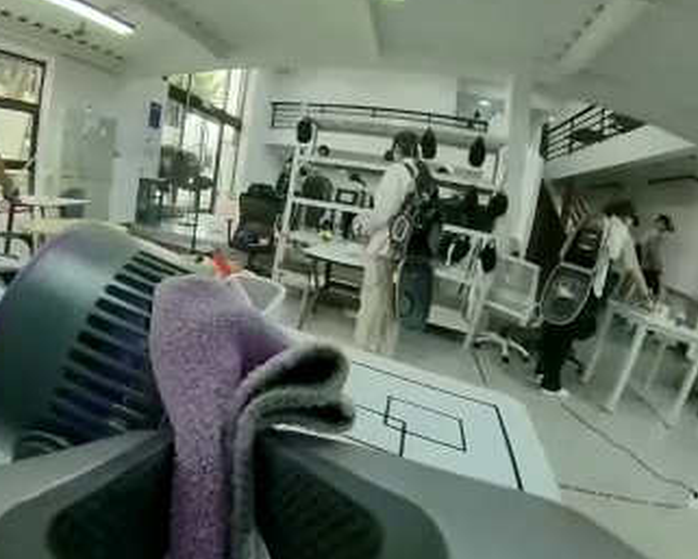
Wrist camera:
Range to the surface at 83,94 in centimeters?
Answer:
Estimated at 301 cm.
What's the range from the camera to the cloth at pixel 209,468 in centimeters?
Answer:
Somewhere near 8 cm.
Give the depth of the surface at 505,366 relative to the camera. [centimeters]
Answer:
I'd say 286 cm.
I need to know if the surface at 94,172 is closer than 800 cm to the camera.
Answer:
Yes
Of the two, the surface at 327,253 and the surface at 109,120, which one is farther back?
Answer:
I'd go with the surface at 109,120.
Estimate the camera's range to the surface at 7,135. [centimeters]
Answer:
Roughly 233 cm from the viewpoint.
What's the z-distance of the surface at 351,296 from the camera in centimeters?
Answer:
I'd say 291 cm.
